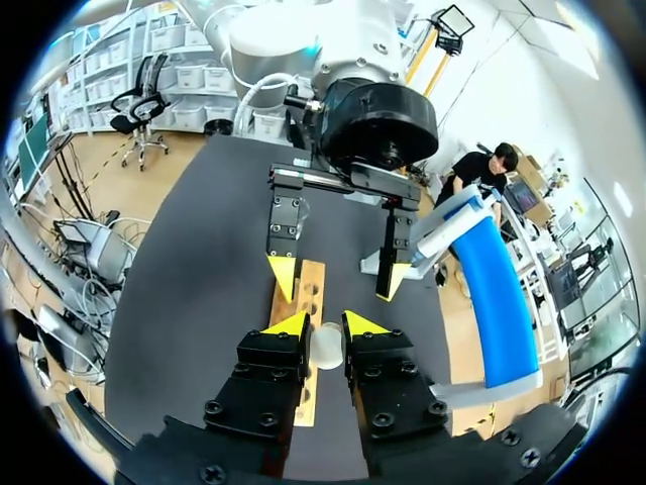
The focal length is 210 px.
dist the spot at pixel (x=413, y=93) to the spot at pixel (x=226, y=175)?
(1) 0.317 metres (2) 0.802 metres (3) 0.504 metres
(3)
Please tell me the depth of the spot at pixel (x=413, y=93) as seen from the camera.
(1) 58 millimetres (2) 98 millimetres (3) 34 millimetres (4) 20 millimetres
(2)
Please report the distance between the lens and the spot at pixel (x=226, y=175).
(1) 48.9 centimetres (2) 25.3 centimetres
(1)
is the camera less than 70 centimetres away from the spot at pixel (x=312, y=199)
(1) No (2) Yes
(2)
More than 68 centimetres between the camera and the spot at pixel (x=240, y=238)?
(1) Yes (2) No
(2)
